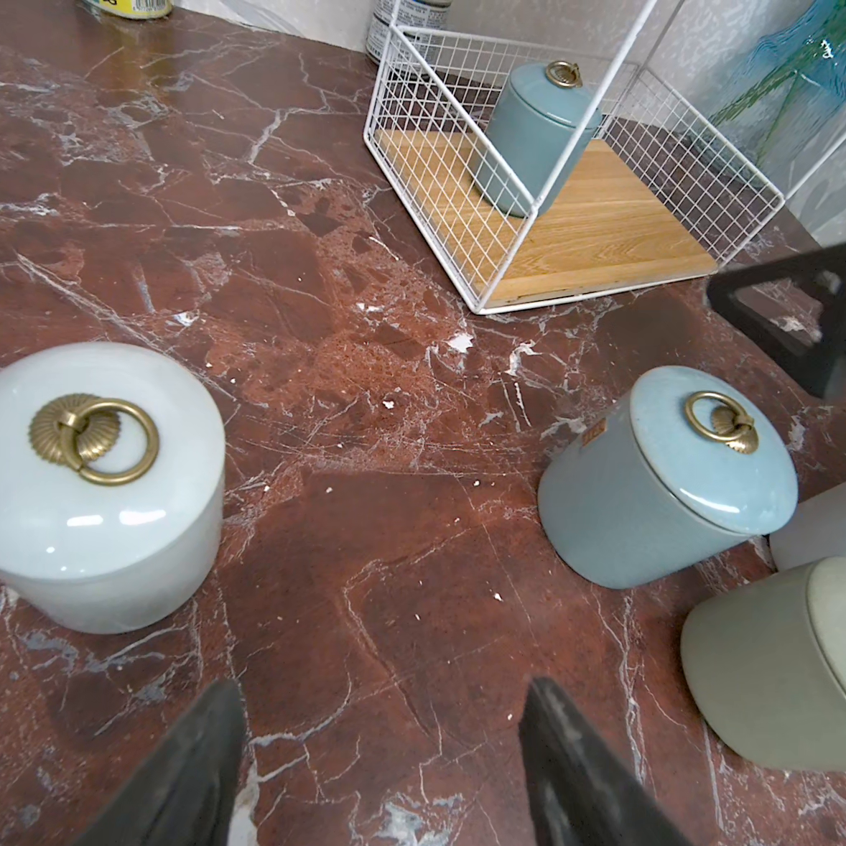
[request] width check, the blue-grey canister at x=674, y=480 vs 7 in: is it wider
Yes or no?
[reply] No.
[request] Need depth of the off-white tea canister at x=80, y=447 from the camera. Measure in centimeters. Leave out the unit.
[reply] 12.9
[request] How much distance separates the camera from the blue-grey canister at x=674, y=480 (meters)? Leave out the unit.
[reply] 0.197
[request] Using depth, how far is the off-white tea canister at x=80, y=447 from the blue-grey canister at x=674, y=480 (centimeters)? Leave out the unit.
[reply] 21.2
